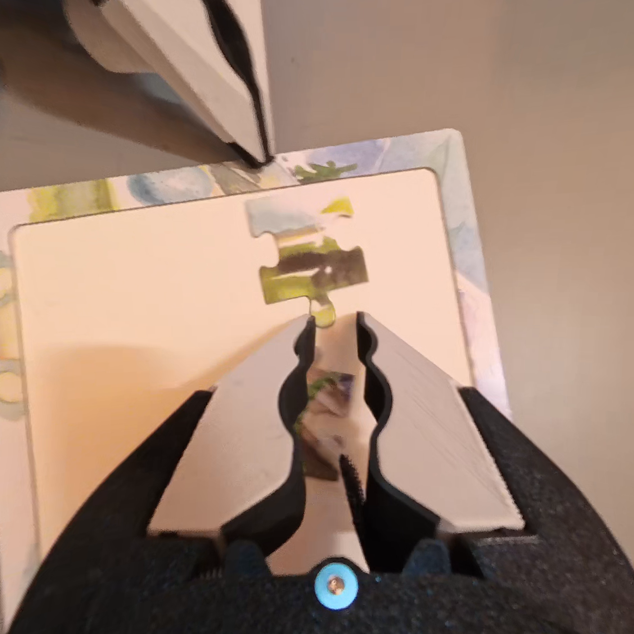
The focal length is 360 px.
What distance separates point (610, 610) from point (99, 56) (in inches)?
8.48

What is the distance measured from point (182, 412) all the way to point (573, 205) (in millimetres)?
177

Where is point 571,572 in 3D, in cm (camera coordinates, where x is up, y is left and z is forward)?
(-4.0, -4.0, 5.0)

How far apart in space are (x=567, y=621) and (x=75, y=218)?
0.677ft

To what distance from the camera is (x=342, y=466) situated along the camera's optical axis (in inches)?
5.68

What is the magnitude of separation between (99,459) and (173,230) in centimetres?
10.2

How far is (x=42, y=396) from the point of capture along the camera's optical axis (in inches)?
6.21

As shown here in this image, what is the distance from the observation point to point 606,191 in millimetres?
159

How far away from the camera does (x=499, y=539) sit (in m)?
0.056

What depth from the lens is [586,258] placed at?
0.154 meters

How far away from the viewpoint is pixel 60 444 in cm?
15.3

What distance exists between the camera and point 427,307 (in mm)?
155

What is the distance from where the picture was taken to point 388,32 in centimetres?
17.9

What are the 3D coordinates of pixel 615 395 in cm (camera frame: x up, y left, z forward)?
(-3.5, -12.7, 14.3)

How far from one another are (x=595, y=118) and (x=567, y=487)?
6.96 inches

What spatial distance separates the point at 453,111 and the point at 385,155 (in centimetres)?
3.7

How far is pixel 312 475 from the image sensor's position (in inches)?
5.71

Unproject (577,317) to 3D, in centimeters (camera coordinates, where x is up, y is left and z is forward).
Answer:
(-0.2, -11.3, 15.0)
